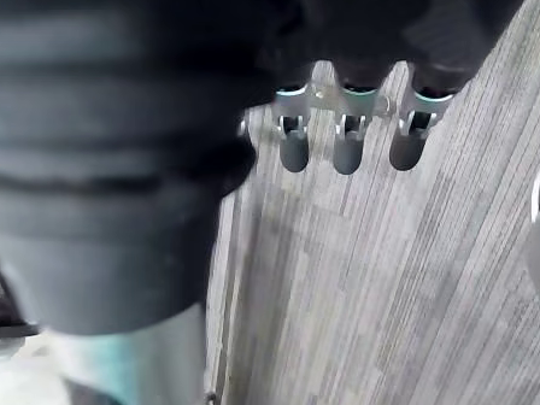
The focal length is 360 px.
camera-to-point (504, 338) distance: 55.8 cm
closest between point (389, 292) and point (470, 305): point (470, 305)
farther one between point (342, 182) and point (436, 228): point (342, 182)
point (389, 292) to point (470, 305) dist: 14.3 cm
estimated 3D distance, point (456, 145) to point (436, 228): 14.0 cm
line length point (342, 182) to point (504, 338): 38.9 cm
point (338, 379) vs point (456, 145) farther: point (338, 379)
